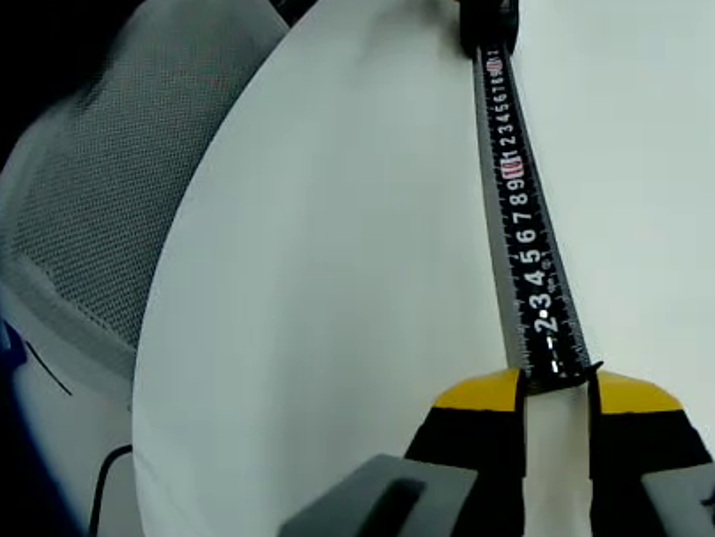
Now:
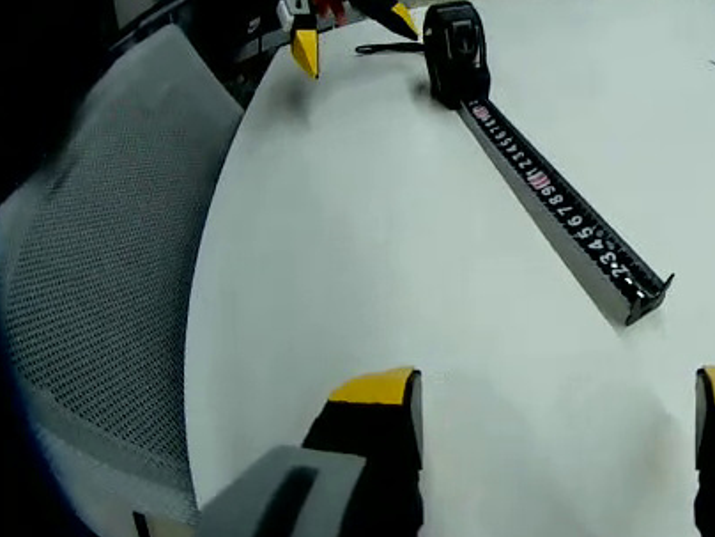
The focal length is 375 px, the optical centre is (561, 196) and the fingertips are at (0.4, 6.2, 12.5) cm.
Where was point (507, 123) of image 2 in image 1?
[512, 84]
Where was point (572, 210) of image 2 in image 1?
[528, 220]
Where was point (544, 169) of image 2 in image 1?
[523, 155]
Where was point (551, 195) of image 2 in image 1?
[515, 192]
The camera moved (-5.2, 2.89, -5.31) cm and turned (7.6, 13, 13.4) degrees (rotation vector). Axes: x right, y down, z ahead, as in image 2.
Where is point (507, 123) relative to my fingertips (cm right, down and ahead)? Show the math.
In image 1: (512, 84)
Lens distortion: small
Without the rotation = (512, 84) rotated by (-7.6, -13, -13.4) degrees = (404, 156)
Disparity in x = 404 - 507 = -103 px
Pixels from centre = 404 - 561 = -157 px
Depth = (focal length × move right - pixels from centre × move ahead) / disparity = (375 × (-5.2) - (-157) × (-5.31)) / (-103) = (-1950 - 833.67) / (-103) = -2783.67 / (-103) = 27.0 cm
Right of the camera ≈ -4.0 cm
Down from the camera ≈ -5.4 cm
Offset = (right, down, depth) - fingertips = (-4.0, -5.4, 27.0) - (0.4, 6.2, 12.5) = (-4.4, -11.6, 14.5) cm
Between the fingers? no
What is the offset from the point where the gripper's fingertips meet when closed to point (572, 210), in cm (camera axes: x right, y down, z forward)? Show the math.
In image 1: (528, 220)
Lens distortion: small
Without the rotation = (528, 220) rotated by (-7.6, -13, -13.4) degrees = (451, 291)
Disparity in x = 451 - 572 = -121 px
Pixels from centre = 451 - 561 = -110 px
Depth = (focal length × move right - pixels from centre × move ahead) / disparity = (375 × (-5.2) - (-110) × (-5.31)) / (-121) = (-1950 - 584.1) / (-121) = -2534.1 / (-121) = 20.9 cm
Right of the camera = (x - centre x) × depth / focal length = (572 - 561) × 20.9 / 375 = 0.6 cm
Down from the camera = (y - centre y) × depth / focal length = (210 - 196) × 20.9 / 375 = 0.8 cm
Offset = (right, down, depth) - fingertips = (0.6, 0.8, 20.9) - (0.4, 6.2, 12.5) = (0.2, -5.4, 8.4) cm
Between the fingers? no
